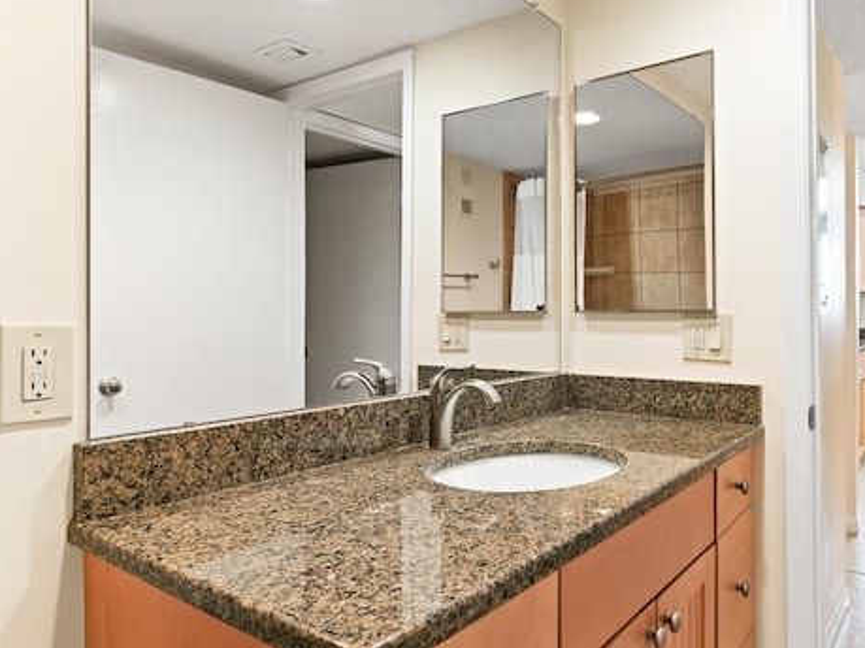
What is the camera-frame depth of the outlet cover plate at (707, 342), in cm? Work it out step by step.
Opposite edges: (682, 338), (732, 338)
Physical span across the line of sight ≈ 13.4 cm
Span in the image = 732 − 682 = 50 px
Focal length ≈ 630 px
Depth = focal length × physical span ÷ span in the image = 630 × 13.4 ÷ 50 = 168.8 cm
